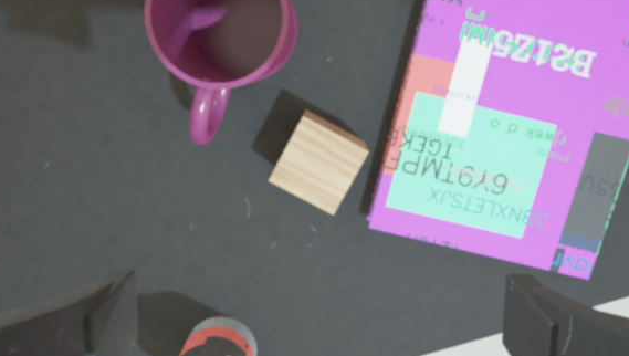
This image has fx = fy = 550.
the depth at the book at [528, 79]?
a. 92 millimetres b. 222 millimetres c. 345 millimetres d. 143 millimetres
c. 345 millimetres

Can you estimate how far the mug at [218, 24] is from the book at [528, 79]?
a. 121 millimetres b. 202 millimetres
b. 202 millimetres

Say the depth of the cube at [320, 163].
a. 161 millimetres b. 687 millimetres c. 332 millimetres
c. 332 millimetres

If I'm looking through this camera, how far away is the mug at [218, 24]?
a. 1206 millimetres b. 655 millimetres c. 193 millimetres d. 355 millimetres
d. 355 millimetres

What's the range from the camera to pixel [562, 121]?
a. 350 millimetres b. 1186 millimetres c. 190 millimetres d. 644 millimetres
a. 350 millimetres

Tell me the distance between the camera and pixel [454, 31].
a. 339 millimetres b. 1179 millimetres c. 633 millimetres d. 182 millimetres
a. 339 millimetres

Camera-to-pixel [168, 144] range?
a. 377 millimetres b. 816 millimetres
a. 377 millimetres

For this image, determine the depth of pixel [584, 259].
a. 369 millimetres b. 1267 millimetres c. 684 millimetres
a. 369 millimetres

